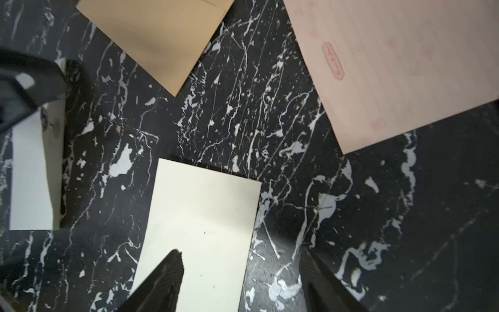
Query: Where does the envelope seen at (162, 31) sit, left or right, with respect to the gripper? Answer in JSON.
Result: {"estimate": "left"}
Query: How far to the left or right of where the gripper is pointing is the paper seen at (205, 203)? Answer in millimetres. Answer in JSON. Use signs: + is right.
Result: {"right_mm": -36}
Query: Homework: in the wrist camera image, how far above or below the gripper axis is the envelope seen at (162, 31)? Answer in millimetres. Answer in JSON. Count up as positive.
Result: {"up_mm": 119}
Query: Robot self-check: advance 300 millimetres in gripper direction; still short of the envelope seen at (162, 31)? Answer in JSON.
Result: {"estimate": false}
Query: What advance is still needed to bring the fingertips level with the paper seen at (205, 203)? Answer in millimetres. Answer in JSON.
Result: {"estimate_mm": 68}
